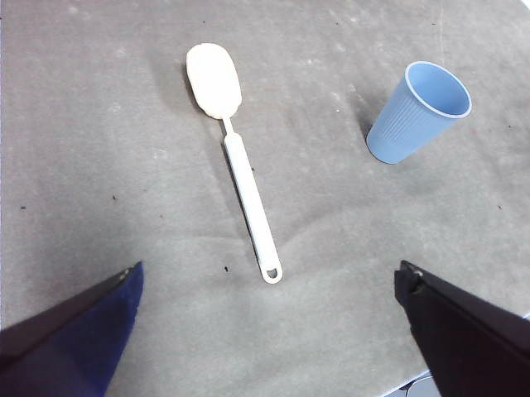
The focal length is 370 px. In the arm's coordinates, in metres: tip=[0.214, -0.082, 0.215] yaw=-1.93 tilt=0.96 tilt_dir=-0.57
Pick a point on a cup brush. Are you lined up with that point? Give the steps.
Cup brush: pixel (241, 165)
Going straight down, the gripper lands at: (198, 369)
Offset right in the image ≈ 0.021 m
Offset up in the image ≈ 0.191 m
Image right, in the arm's axes = (cos(yaw), sin(yaw)) = (cos(-1.93), sin(-1.93)) = (-0.352, -0.936)
Image up, in the arm's axes = (-sin(yaw), cos(yaw)) = (0.936, -0.352)
Move = offset right × image right + offset up × image up = 0.021 × (-0.352, -0.936) + 0.191 × (0.936, -0.352) = (0.171, -0.087) m
Goal = tip + move = (0.214, -0.082) + (0.171, -0.087) = (0.385, -0.169) m
Length of the move = √(0.171² + (-0.087)²) = 0.192 m
Lined up (within 0.02 m)? 0.192 ≥ 0.02, so no
